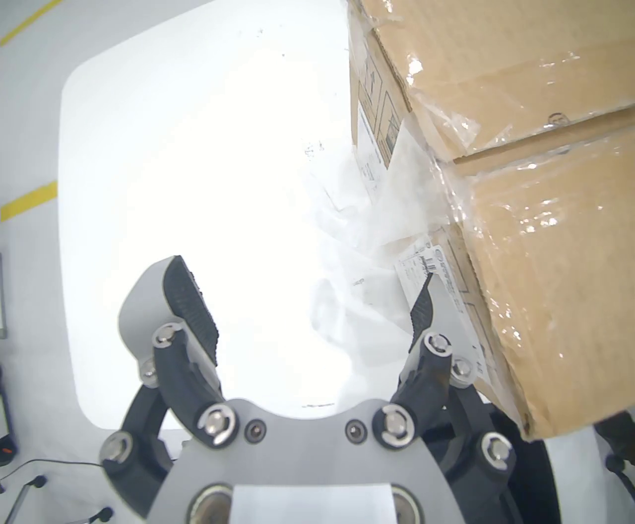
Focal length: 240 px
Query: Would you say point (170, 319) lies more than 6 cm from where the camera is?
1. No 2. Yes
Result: 2
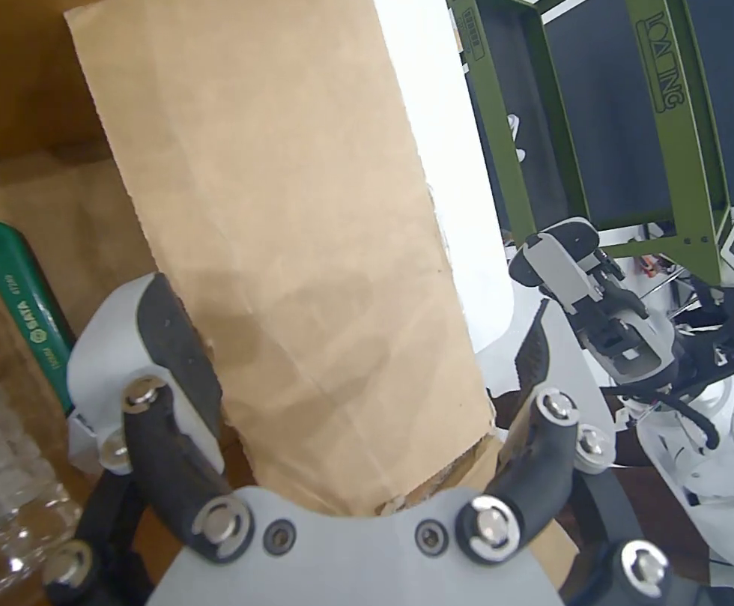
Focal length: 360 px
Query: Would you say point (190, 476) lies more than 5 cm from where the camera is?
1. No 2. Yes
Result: 2
